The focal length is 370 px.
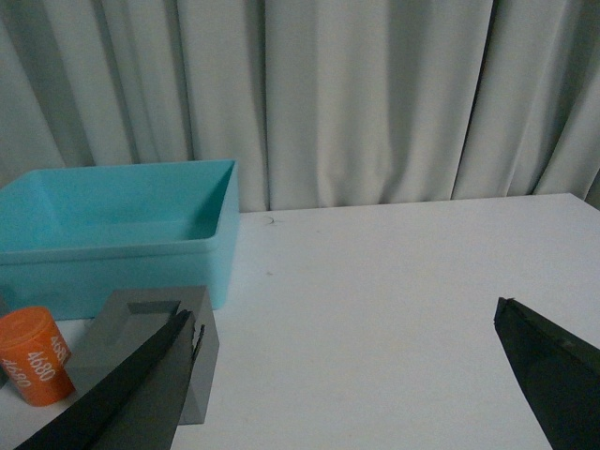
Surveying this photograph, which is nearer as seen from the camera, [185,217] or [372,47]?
[372,47]

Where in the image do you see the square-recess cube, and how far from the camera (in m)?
[115,340], 0.303 m

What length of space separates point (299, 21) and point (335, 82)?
97 millimetres

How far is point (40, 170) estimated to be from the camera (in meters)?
0.559

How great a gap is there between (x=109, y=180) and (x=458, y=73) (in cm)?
54.4

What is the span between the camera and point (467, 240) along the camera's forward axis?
1.798ft

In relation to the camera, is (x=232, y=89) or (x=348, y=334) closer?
(x=348, y=334)

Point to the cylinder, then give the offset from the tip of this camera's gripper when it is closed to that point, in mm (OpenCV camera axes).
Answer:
[34,354], offset (-229, 82, 206)

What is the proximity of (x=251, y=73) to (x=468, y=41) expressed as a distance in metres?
0.302

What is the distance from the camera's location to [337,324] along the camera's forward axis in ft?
1.353

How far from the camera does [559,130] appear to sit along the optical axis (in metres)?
0.618

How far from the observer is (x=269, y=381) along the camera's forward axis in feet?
1.159

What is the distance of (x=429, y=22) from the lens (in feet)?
1.625

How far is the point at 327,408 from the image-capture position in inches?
12.88

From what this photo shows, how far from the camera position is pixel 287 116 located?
55.1 cm

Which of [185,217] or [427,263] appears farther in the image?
[185,217]

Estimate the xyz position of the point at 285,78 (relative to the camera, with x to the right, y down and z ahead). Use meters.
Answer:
(-0.021, -0.211, 0.519)

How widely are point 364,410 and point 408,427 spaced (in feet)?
0.126

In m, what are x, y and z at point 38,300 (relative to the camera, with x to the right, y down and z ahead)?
(-0.288, 0.078, 0.407)
